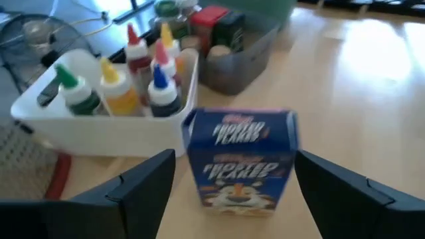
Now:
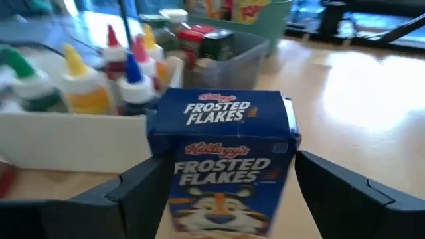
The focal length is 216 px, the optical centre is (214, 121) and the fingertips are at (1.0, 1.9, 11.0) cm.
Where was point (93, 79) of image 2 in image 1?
[125, 84]
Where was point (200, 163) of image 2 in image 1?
[224, 165]
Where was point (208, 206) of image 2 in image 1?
[229, 192]
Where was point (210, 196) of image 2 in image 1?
[231, 185]
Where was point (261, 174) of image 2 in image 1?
[271, 172]
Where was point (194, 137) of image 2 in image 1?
[221, 150]
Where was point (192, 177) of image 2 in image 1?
[218, 173]
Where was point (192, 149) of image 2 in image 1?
[219, 156]
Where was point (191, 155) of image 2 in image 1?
[218, 160]
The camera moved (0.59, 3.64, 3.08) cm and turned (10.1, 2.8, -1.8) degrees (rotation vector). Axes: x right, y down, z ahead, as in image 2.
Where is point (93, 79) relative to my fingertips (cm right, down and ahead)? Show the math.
Same point in image 1: (125, 84)
Lens distortion: small
With the camera's turn undone = (125, 84) rotated by (-10.1, -2.8, 1.8) degrees = (115, 119)
Shift in y = 119 - 79 = 40 px
Pixels from centre = 119 - 121 = -2 px
Depth = (focal length × move down - pixels from centre × move ahead) / shift = (216 × 3.64 - (-2) × 3.08) / 40 = (786.24 - (-6.16)) / 40 = 792.4 / 40 = 19.8 cm
Right of the camera = (x - centre x) × depth / focal length = (93 - 214) × 19.8 / 216 = -11.1 cm
Down from the camera = (y - centre y) × depth / focal length = (79 - 121) × 19.8 / 216 = -3.9 cm
From the fingertips = (right, down, depth) - fingertips = (-11.1, -3.9, 19.8) - (1.0, 1.9, 11.0) = (-12.1, -5.8, 8.8) cm
Is that point where the fingertips would close? no
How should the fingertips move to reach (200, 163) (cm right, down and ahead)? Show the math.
Same point in image 1: (224, 165)
Lens distortion: small
With the camera's turn undone = (224, 165) rotated by (-10.1, -2.8, 1.8) degrees = (212, 207)
Shift in y = 207 - 163 = 44 px
Pixels from centre = 207 - 121 = 86 px
Depth = (focal length × move down - pixels from centre × move ahead) / shift = (216 × 3.64 - 86 × 3.08) / 44 = (786.24 - 264.88) / 44 = 521.36 / 44 = 11.8 cm
Right of the camera = (x - centre x) × depth / focal length = (200 - 214) × 11.8 / 216 = -0.8 cm
Down from the camera = (y - centre y) × depth / focal length = (163 - 121) × 11.8 / 216 = 2.3 cm
From the fingertips = (right, down, depth) - fingertips = (-0.8, 2.3, 11.8) - (1.0, 1.9, 11.0) = (-1.8, 0.4, 0.8) cm
Is that point where the fingertips would close? maybe
